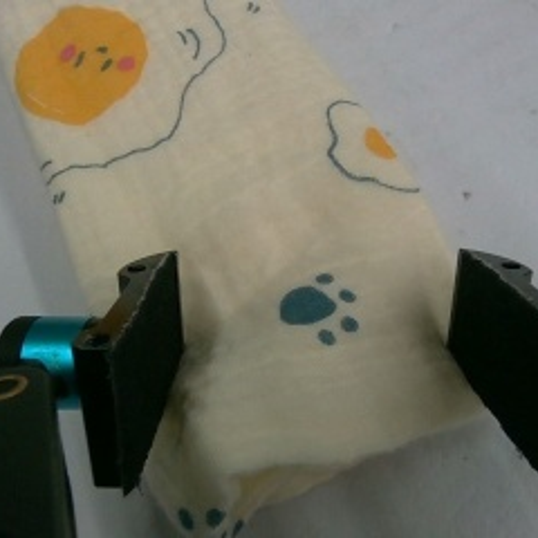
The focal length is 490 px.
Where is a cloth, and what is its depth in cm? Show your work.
Location: (218, 160)
Edges: (78, 277), (399, 163)
Size in the image = √((399 − 78)² + (277 − 163)²) = 341 px
True size ≈ 7.2 cm
Depth = focal length × true size ÷ size in the image = 490 × 7.2 ÷ 341 = 10.3 cm
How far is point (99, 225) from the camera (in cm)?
10.4
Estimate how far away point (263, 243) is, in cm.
9.9
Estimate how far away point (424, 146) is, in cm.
12.9
